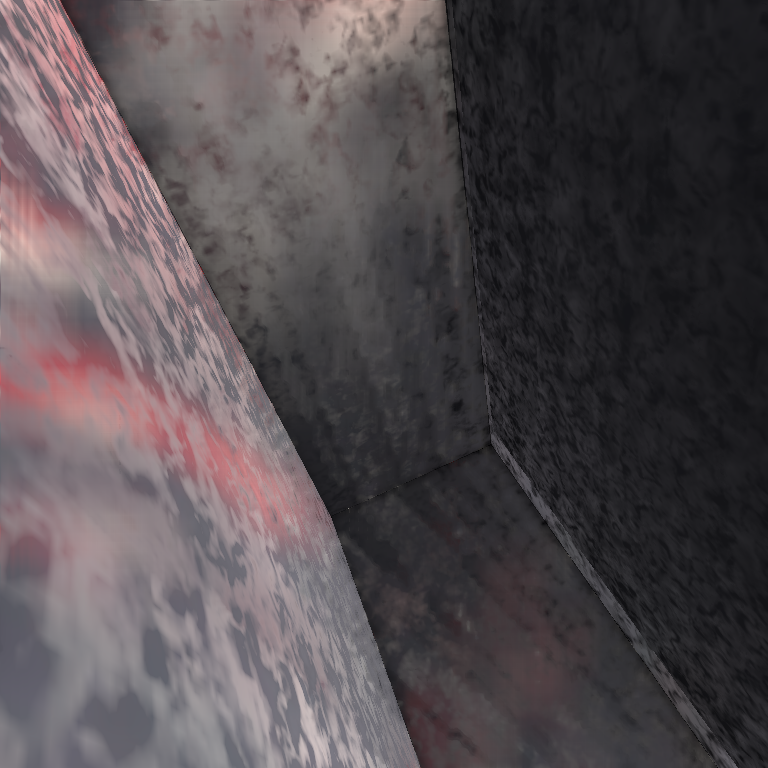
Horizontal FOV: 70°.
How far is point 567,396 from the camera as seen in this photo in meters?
1.05

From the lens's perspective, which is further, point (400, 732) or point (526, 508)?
point (526, 508)

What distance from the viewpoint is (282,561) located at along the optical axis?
0.62 meters

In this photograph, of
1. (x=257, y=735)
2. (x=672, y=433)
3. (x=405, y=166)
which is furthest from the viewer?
(x=405, y=166)

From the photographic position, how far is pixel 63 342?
11.30 inches

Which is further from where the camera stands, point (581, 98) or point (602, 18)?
point (581, 98)

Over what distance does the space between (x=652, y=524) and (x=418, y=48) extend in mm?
903

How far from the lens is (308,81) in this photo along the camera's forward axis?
889 millimetres

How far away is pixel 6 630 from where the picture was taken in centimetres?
16.3

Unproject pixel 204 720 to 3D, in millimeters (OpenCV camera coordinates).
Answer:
(-88, 164, 266)

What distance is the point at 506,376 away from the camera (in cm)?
133.6

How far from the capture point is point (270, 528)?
63.4 centimetres

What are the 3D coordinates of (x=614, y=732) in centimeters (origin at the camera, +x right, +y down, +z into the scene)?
(48.9, 73.9, 115.3)

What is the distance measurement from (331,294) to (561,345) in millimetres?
484

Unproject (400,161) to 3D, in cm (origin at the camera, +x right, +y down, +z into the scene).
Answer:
(3.1, -42.2, 103.1)

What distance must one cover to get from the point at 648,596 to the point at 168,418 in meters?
1.02

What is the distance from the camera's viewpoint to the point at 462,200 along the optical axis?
113.2 cm

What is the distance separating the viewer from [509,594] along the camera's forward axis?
4.576 ft

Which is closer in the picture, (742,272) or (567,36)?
(742,272)

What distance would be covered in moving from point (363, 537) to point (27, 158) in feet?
4.55

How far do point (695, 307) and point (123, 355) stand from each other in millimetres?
601

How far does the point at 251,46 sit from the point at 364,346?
0.64 metres

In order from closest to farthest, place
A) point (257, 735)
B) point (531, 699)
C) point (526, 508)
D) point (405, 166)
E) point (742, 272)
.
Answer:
1. point (257, 735)
2. point (742, 272)
3. point (405, 166)
4. point (531, 699)
5. point (526, 508)
